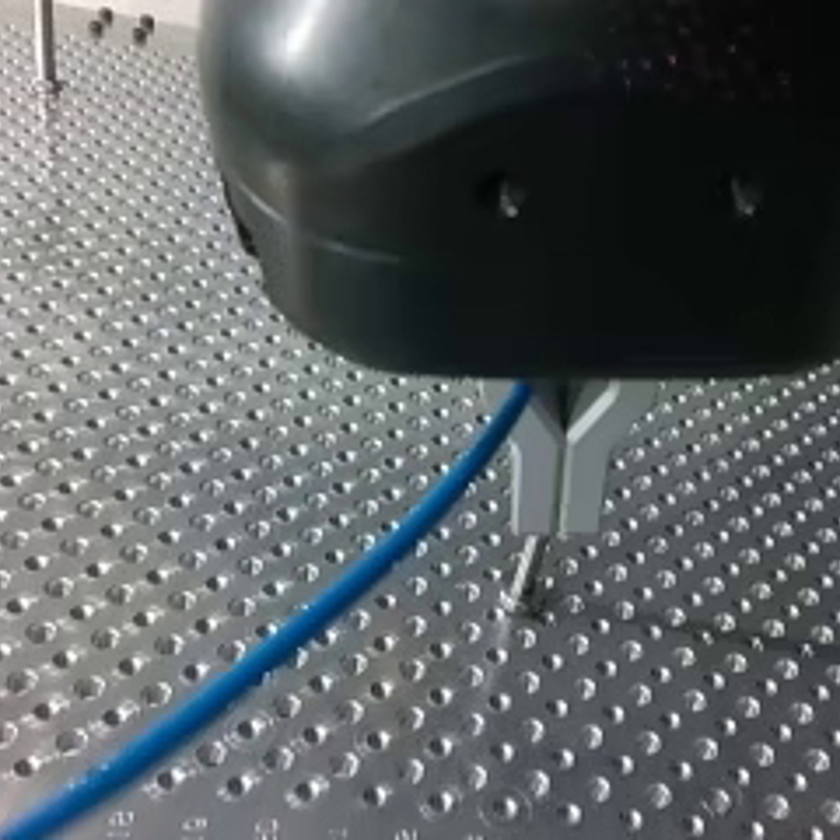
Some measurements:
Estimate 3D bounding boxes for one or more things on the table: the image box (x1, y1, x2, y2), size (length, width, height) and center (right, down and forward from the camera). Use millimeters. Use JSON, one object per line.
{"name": "metal post", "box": [504, 536, 550, 609], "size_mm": [10, 7, 29], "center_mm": [38, 57, 382]}

